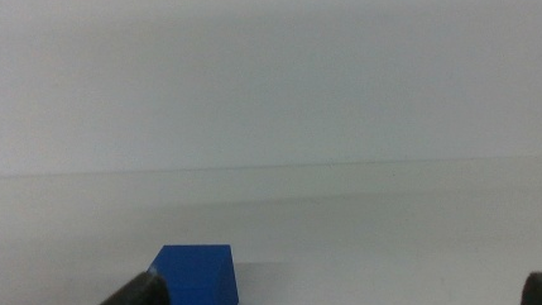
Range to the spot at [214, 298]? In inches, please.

14.8

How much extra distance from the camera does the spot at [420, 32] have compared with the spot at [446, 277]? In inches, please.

5.9

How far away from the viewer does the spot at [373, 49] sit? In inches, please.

23.6

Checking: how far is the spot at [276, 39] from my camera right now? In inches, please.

23.9

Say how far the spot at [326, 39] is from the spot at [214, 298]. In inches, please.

12.8

